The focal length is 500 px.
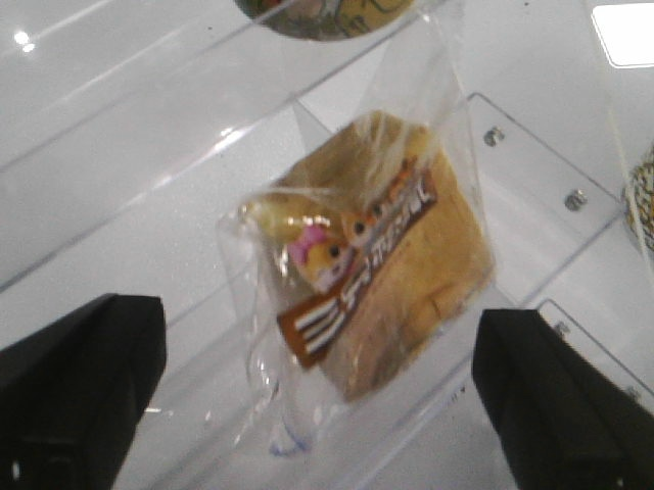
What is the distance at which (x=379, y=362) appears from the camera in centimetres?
16.4

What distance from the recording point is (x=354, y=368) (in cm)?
15.8

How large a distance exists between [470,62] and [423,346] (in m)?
0.304

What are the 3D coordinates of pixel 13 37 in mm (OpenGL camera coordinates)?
(-276, 163, -443)

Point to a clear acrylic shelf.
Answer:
[154, 153]

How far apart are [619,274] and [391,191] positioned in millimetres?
254

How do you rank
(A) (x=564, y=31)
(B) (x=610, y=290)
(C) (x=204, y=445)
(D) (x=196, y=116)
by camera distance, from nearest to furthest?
(C) (x=204, y=445), (B) (x=610, y=290), (D) (x=196, y=116), (A) (x=564, y=31)

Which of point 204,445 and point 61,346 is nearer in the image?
point 61,346

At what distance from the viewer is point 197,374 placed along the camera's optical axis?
29.5 centimetres

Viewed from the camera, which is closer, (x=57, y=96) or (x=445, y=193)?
(x=445, y=193)

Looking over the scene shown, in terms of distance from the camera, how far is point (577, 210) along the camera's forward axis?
0.341m

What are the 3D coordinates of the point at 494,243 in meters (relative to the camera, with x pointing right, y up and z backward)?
(0.109, -0.014, -0.331)

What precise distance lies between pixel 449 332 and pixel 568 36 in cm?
28.0

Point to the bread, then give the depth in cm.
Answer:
(393, 256), 14.8 cm

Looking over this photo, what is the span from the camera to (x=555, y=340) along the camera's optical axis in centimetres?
9.5

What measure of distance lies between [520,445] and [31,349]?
8.2cm

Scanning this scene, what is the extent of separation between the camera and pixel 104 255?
33.5cm

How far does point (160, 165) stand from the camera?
0.369 meters

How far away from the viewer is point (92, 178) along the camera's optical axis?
36.6cm
